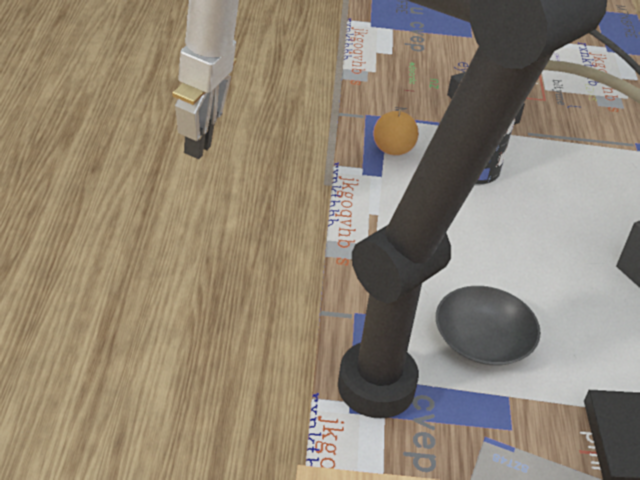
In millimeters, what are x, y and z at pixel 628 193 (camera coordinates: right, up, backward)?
(412, 62, -1235)

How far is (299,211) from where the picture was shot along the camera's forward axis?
2313mm

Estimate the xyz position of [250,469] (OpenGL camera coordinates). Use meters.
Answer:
(-0.132, -0.435, -1.756)

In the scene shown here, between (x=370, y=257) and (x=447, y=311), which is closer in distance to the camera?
(x=370, y=257)

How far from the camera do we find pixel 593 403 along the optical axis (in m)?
0.941

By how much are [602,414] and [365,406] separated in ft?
0.787

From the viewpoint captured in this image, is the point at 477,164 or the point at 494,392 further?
the point at 494,392

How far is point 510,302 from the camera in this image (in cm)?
103.9

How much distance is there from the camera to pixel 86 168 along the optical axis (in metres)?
2.370

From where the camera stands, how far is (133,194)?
2.310 meters

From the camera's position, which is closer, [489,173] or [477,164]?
[477,164]

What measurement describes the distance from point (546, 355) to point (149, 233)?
4.507ft

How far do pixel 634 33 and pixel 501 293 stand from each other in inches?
28.85

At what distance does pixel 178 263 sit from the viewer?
7.036ft

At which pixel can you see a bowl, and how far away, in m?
(487,325), 1.032 m

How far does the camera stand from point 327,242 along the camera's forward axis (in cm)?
112.0

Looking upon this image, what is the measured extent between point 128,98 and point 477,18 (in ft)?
6.962

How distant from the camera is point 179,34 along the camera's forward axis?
288.3cm
